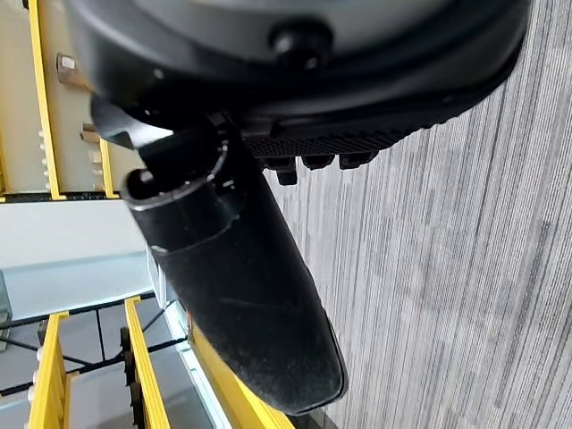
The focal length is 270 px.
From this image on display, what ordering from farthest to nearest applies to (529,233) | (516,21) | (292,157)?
(529,233) > (292,157) > (516,21)

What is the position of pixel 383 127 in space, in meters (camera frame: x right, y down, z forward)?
(0.026, -0.025, 0.070)

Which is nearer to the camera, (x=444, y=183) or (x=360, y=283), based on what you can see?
(x=444, y=183)

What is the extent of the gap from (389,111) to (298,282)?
0.048m

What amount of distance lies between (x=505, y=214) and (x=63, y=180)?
255.2cm

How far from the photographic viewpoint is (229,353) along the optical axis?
0.073 m

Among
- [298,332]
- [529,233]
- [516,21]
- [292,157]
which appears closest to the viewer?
[516,21]

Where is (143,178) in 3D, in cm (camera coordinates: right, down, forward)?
(-3.1, -1.0, 6.1)

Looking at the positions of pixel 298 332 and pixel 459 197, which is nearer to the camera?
pixel 298 332

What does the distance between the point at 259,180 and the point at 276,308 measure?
0.034m

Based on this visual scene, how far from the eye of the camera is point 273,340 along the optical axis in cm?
7.3

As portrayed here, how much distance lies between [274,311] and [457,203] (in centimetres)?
66.2

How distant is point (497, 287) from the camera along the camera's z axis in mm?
556

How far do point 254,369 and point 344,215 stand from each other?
0.858m

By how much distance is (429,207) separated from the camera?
658mm

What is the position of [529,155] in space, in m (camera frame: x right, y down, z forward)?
(0.446, -0.122, 0.485)

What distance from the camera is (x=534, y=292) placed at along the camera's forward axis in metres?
0.504

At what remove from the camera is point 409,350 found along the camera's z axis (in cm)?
74.5

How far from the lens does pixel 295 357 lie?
0.077m

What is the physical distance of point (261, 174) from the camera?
69mm

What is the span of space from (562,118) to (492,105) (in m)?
0.112

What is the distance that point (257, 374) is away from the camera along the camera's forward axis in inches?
3.01
